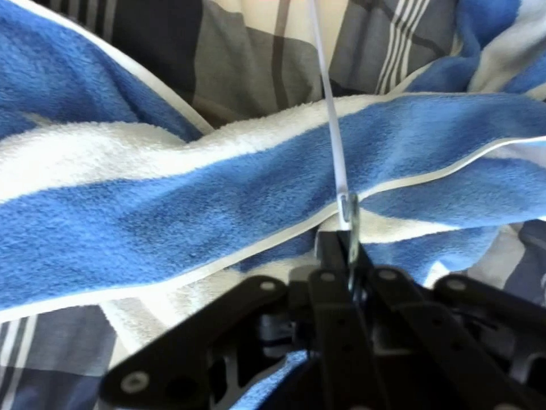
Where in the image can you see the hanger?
[335, 134]

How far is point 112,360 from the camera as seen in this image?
28.7 cm

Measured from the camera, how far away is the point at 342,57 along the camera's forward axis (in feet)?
1.189

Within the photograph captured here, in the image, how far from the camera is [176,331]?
100 mm

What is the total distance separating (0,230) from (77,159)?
5.4 centimetres

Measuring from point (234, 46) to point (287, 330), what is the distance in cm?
24.0

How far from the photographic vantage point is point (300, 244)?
0.306m

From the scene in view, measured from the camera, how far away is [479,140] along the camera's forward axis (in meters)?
0.352

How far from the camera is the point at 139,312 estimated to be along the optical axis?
27.2cm

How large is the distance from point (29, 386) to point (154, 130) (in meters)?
0.184

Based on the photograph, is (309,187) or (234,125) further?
(309,187)

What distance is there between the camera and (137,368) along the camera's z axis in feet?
0.289

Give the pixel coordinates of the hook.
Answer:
(354, 222)

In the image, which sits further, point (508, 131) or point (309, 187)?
point (508, 131)

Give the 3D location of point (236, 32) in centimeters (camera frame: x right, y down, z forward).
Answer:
(-2.6, -12.6, 30.4)

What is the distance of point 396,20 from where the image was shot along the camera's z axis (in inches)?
15.45

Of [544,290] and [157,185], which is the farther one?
[544,290]

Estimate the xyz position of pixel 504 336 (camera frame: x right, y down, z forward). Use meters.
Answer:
(0.060, 0.034, 0.111)

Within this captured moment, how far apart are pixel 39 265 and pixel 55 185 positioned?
47 millimetres
